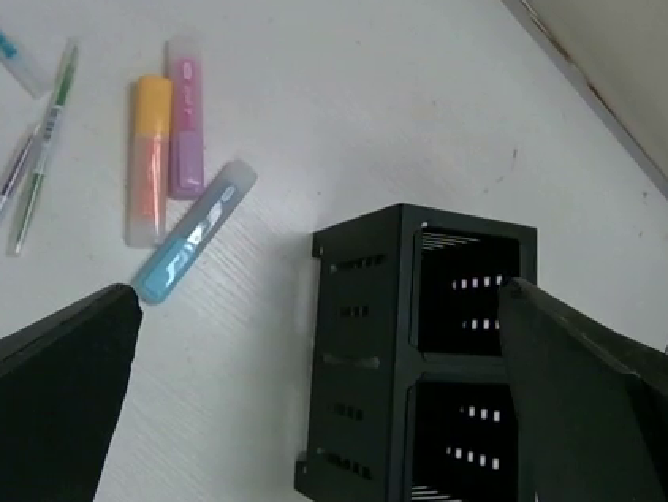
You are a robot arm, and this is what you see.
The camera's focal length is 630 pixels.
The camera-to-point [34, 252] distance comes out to 39.6 cm.
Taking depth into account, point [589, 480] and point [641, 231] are 61.6 cm apart.
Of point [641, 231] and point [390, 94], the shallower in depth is point [390, 94].
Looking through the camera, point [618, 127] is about 64.6 cm away.
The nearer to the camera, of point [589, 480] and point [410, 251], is point [589, 480].
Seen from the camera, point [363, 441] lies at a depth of 37.2 cm.
